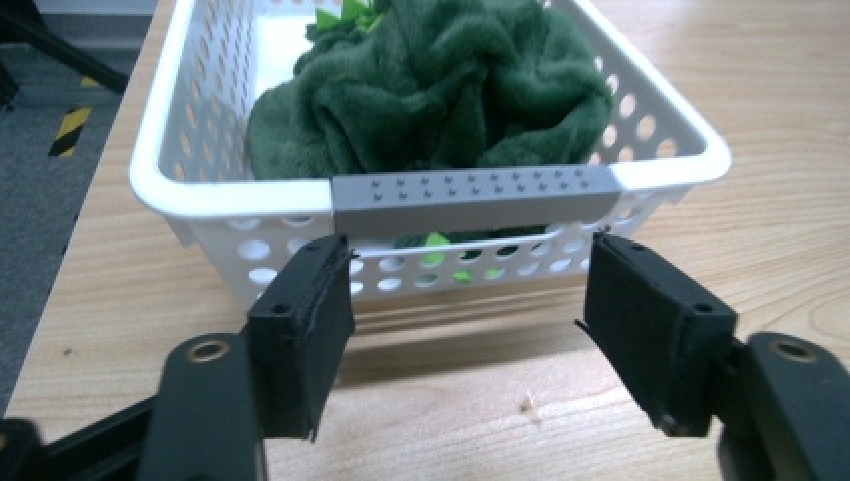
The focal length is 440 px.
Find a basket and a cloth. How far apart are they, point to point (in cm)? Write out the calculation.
Basket: pixel (249, 219), depth ≈ 10.3 cm
Cloth: pixel (464, 89), depth ≈ 15.8 cm
Difference in the image plane ≈ 7.5 cm
Depth difference = 15.8 - 10.3 = 5.5 cm
Total distance = √(difference in the image plane² + depth difference²) = √(7.5² + 5.5²) = 9.3 cm
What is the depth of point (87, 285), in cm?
16.6
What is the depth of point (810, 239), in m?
0.228
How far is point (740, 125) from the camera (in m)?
0.291
